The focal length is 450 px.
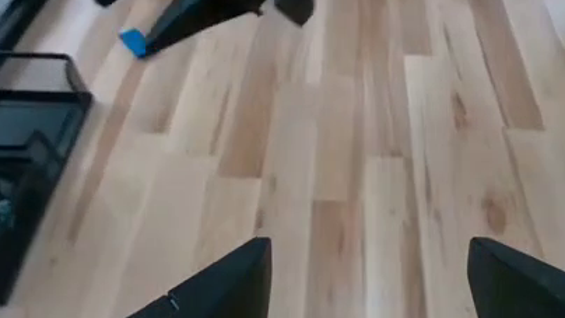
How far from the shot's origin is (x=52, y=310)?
1.087ft

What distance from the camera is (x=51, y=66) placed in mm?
436

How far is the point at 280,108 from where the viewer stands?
1.451 feet

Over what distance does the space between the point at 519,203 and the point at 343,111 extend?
0.181m

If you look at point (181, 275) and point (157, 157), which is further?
point (157, 157)

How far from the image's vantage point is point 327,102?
0.445 metres

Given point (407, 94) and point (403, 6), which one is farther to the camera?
point (403, 6)

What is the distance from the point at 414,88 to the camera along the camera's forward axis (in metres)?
0.452

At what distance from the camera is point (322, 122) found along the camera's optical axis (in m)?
0.430

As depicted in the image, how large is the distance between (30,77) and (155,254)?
240 mm

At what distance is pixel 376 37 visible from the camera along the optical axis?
19.92 inches

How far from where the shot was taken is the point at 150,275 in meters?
0.343

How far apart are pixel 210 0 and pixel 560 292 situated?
30.8cm

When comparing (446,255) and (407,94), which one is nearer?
(446,255)

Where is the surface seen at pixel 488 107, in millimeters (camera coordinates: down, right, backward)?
(-52, 205, -432)

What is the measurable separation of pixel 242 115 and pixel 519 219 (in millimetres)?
264

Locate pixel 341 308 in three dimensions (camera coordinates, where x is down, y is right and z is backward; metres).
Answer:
(0.107, 0.043, -0.317)

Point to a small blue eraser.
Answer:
[134, 41]
